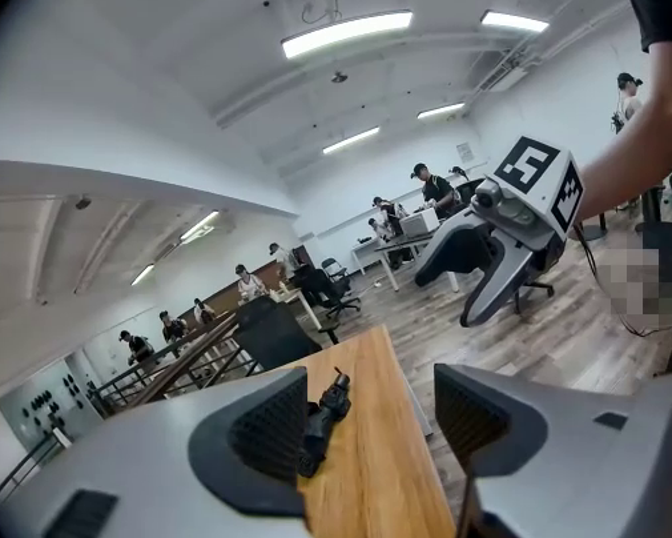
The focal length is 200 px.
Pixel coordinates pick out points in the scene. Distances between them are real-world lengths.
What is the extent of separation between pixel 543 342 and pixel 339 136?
5.12m

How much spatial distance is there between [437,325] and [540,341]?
3.177 feet

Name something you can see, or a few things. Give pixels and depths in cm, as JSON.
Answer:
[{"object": "umbrella", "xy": [321, 417], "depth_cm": 41.2}]

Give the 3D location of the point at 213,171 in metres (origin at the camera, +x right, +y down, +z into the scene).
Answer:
(-1.409, -1.085, 2.037)

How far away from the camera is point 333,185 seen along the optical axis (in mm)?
4924

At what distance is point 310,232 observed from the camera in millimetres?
5131

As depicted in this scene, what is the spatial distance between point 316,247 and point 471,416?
520.7 centimetres

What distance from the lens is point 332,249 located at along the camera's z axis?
17.006ft

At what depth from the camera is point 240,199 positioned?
96.10 inches

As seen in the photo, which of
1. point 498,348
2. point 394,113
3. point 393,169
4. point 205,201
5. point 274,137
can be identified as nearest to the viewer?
point 498,348

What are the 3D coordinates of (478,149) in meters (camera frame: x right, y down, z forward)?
(3.965, -3.532, 4.380)

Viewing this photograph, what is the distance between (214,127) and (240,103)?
467mm

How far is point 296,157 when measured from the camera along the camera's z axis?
175.18 inches

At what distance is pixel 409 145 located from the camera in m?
4.58

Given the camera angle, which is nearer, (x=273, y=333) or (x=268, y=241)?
(x=273, y=333)

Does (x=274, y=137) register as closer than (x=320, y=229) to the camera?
Yes

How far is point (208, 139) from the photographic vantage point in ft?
6.90

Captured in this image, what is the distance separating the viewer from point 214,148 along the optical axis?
2.20 m
